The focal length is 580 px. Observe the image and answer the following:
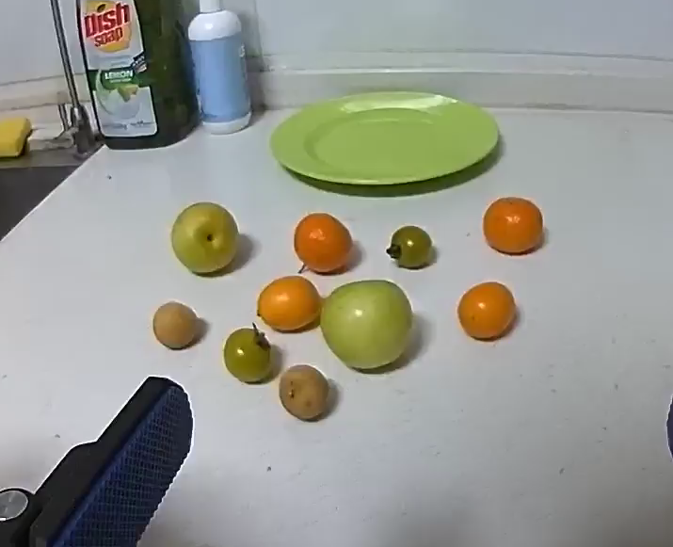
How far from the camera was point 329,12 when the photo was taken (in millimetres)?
613

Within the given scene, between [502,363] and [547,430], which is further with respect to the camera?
[502,363]

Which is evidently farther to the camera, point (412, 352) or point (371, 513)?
point (412, 352)

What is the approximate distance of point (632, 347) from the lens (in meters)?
0.306

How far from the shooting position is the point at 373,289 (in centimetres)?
30.6

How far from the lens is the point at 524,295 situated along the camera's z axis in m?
0.357

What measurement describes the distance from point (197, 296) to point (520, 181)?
0.940 ft

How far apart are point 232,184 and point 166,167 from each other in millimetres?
96

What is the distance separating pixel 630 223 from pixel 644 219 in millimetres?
16

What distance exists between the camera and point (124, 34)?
0.537m

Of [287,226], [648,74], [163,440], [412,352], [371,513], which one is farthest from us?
[648,74]

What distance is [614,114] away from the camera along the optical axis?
0.589 meters

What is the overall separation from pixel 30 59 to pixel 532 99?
688 millimetres

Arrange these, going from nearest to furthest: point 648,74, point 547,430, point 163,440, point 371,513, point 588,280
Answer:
point 163,440 < point 371,513 < point 547,430 < point 588,280 < point 648,74

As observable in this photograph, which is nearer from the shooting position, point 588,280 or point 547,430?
point 547,430

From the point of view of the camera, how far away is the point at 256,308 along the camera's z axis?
13.82 inches

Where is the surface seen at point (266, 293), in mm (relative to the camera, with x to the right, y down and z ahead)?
(-42, 12, 346)

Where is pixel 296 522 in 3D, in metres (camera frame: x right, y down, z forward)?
(-0.021, 0.112, 0.246)

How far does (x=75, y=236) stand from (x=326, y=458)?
0.322m

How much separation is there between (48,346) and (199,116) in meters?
0.377

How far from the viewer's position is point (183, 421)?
112 millimetres

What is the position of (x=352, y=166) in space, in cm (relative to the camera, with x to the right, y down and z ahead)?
(1.4, -9.7, 52.1)

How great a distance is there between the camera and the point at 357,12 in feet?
1.995
